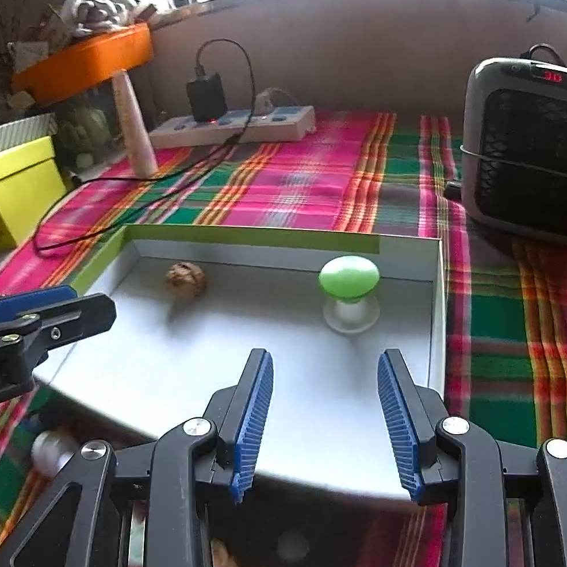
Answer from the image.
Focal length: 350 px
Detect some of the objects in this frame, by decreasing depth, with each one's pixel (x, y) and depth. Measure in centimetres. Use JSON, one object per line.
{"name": "black power adapter", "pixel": [205, 94], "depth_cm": 43.8}
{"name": "white power strip", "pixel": [290, 123], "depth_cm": 41.2}
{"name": "orange plastic container", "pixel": [81, 66], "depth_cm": 38.2}
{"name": "white shallow box", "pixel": [162, 360], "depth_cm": 19.7}

